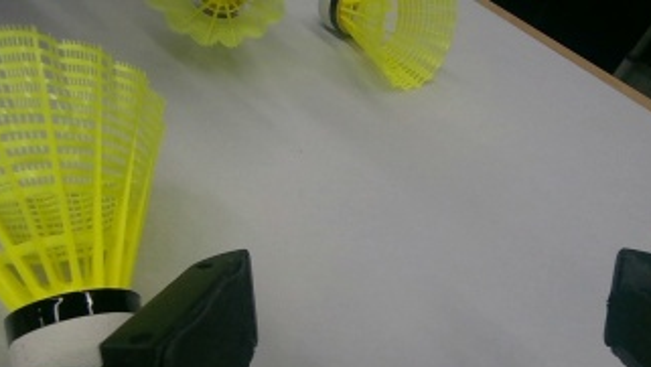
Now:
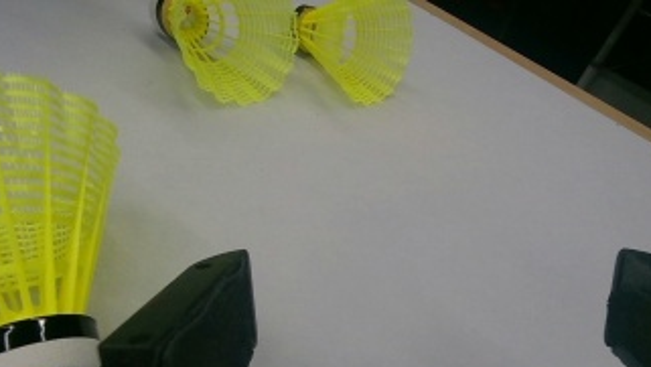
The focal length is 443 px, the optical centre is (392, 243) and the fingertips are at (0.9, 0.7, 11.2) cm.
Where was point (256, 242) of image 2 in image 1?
[293, 225]
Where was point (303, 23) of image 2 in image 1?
[344, 3]
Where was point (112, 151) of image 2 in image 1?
[159, 124]
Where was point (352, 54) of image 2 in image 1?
[393, 36]
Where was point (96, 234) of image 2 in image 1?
[142, 208]
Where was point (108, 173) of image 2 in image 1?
[154, 147]
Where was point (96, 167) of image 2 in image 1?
[143, 140]
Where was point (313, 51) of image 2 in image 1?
[353, 32]
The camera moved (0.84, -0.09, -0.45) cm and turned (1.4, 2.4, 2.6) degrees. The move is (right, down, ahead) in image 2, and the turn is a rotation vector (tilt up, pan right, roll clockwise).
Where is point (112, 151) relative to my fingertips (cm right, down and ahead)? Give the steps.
Same point in image 1: (159, 124)
Lens distortion: small
Corrected for the turn = (159, 124) rotated by (-1.4, -2.4, -2.6) degrees = (131, 144)
Parallax in x = 131 - 112 = 19 px
Pixels from centre = 131 - 392 = -261 px
Depth = (focal length * move right - pixels from centre * move ahead) / parallax = (443 * 0.84 - (-261) * (-0.45)) / 19 = (372.12 - 117.45) / 19 = 254.67 / 19 = 13.4 cm
Right of the camera = (x - centre x) * depth / focal length = (112 - 392) * 13.4 / 443 = -8.5 cm
Down from the camera = (y - centre y) * depth / focal length = (151 - 243) * 13.4 / 443 = -2.8 cm
Offset = (right, down, depth) - fingertips = (-8.5, -2.8, 13.4) - (0.9, 0.7, 11.2) = (-9.4, -3.5, 2.2) cm
Between the fingers? no
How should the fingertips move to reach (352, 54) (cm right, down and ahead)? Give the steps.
Same point in image 1: (393, 36)
Lens distortion: small
Corrected for the turn = (393, 36) rotated by (-1.4, -2.4, -2.6) degrees = (365, 49)
Parallax in x = 365 - 352 = 13 px
Pixels from centre = 365 - 392 = -27 px
Depth = (focal length * move right - pixels from centre * move ahead) / parallax = (443 * 0.84 - (-27) * (-0.45)) / 13 = (372.12 - 12.15) / 13 = 359.97 / 13 = 27.7 cm
Right of the camera = (x - centre x) * depth / focal length = (352 - 392) * 27.7 / 443 = -2.5 cm
Down from the camera = (y - centre y) * depth / focal length = (54 - 243) * 27.7 / 443 = -11.8 cm
Offset = (right, down, depth) - fingertips = (-2.5, -11.8, 27.7) - (0.9, 0.7, 11.2) = (-3.4, -12.5, 16.5) cm
Between the fingers? no
